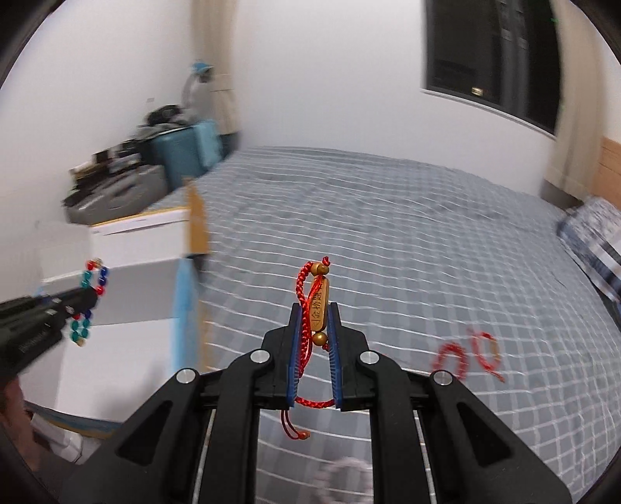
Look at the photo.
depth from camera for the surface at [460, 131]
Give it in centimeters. Roughly 87.1 cm
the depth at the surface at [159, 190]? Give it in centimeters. Roughly 82.4 cm
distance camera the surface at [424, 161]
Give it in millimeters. Roughly 1009 mm
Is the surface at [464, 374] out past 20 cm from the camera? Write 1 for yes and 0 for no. 1
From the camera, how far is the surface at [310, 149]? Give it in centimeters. Roughly 110.4 cm
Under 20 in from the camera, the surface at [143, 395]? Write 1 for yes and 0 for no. 1
